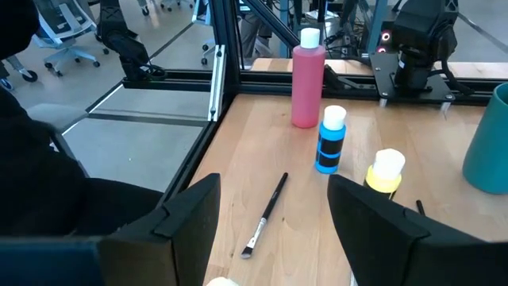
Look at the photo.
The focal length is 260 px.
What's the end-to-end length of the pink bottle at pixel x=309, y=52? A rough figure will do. around 0.16m
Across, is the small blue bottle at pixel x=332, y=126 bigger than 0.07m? nope
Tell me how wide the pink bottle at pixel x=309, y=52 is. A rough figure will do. around 0.05m
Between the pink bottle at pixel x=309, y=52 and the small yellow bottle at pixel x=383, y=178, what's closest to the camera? the small yellow bottle
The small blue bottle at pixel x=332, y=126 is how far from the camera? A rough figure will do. around 0.33m
